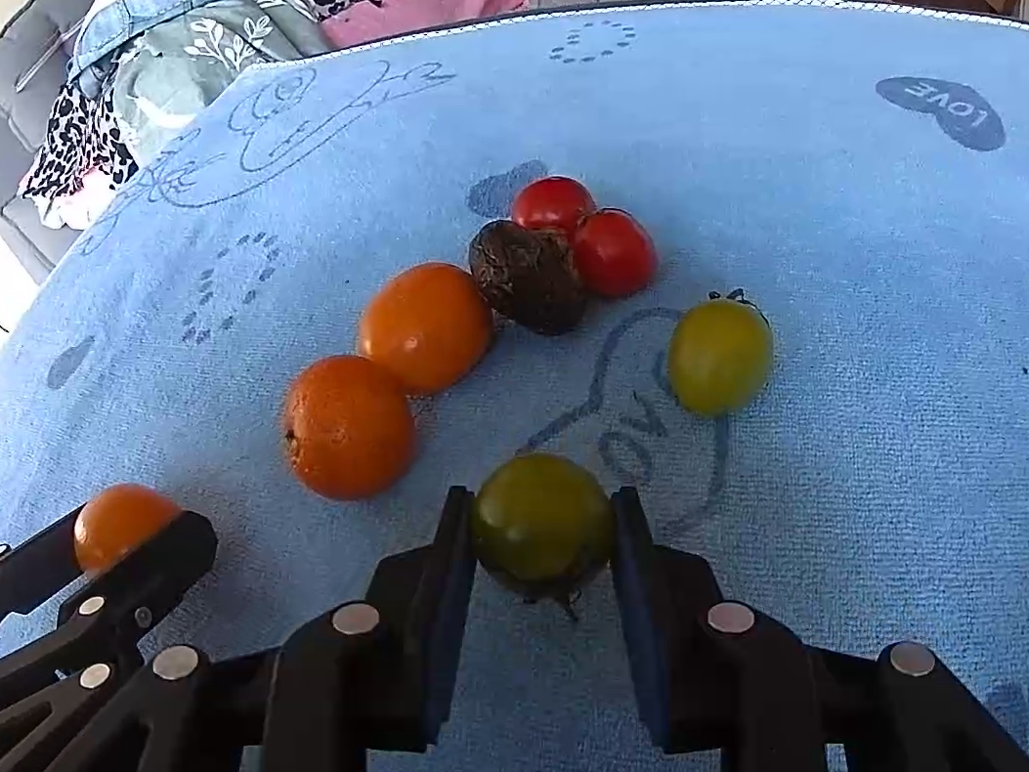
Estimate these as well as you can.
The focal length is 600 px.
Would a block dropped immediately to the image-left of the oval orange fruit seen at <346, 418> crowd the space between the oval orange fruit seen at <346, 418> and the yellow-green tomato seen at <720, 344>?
no
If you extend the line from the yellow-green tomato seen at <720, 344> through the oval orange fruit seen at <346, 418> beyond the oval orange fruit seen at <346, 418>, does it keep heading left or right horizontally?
left
